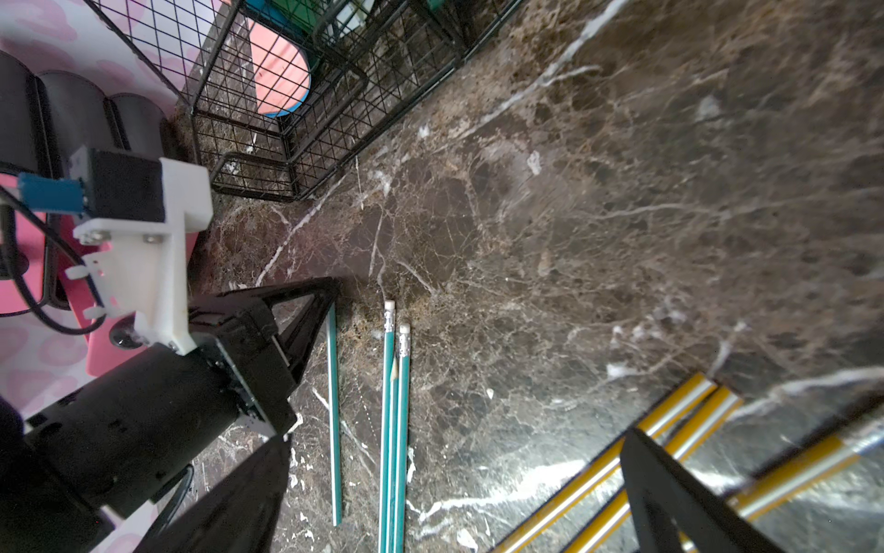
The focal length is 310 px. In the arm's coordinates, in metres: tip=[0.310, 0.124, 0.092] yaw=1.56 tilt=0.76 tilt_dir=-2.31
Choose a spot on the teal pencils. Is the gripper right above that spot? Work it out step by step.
Teal pencils: pixel (392, 431)
Where the gripper would land: (540, 384)
Offset right in the image ~ -0.099 m
Offset up in the image ~ -0.047 m
Image right, in the arm's axes = (cos(yaw), sin(yaw)) = (cos(1.56), sin(1.56)) = (0.011, 1.000)
Image up, in the arm's axes = (-sin(yaw), cos(yaw)) = (-1.000, 0.011)
Move = offset right * image right + offset up * image up = -0.099 * (0.011, 1.000) + (-0.047) * (-1.000, 0.011) = (0.046, -0.100) m
Goal = tip + move = (0.310, 0.124) + (0.046, -0.100) = (0.356, 0.024) m
Length of the move = sqrt(0.046**2 + (-0.100)**2) = 0.110 m
Lined up (within 0.02 m)? 0.110 >= 0.02, so no
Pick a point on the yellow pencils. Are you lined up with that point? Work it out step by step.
Yellow pencils: pixel (670, 416)
Where the gripper would land: (540, 384)
Offset right in the image ~ 0.054 m
Offset up in the image ~ -0.001 m
Image right, in the arm's axes = (cos(yaw), sin(yaw)) = (cos(1.56), sin(1.56)) = (0.011, 1.000)
Image up, in the arm's axes = (-sin(yaw), cos(yaw)) = (-1.000, 0.011)
Move = offset right * image right + offset up * image up = 0.054 * (0.011, 1.000) + (-0.001) * (-1.000, 0.011) = (0.002, 0.054) m
Goal = tip + move = (0.310, 0.124) + (0.002, 0.054) = (0.312, 0.178) m
Length of the move = sqrt(0.002**2 + 0.054**2) = 0.054 m
Lined up (within 0.02 m)? 0.054 >= 0.02, so no
